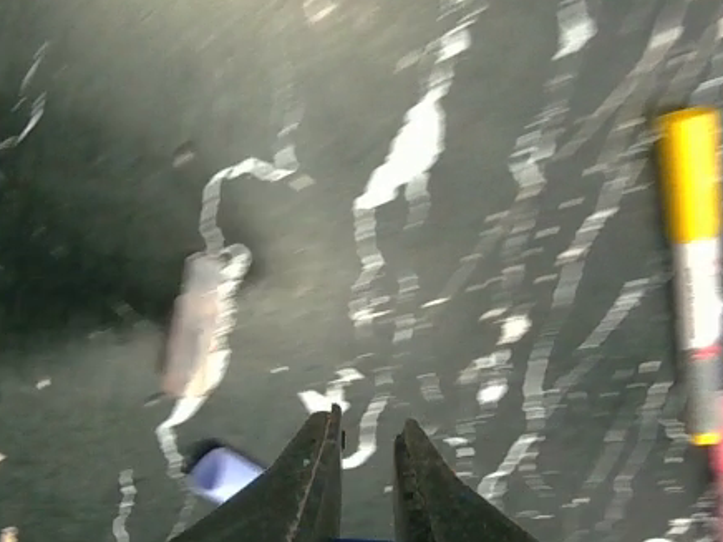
Q: Without touching the camera, which way should the yellow cap seen at (690, 150) be moved sideways so that it's centred horizontally in the frame?
A: left
Q: Would the yellow cap seen at (690, 150) be too wide for fingers opened to 4 centimetres?
A: nope
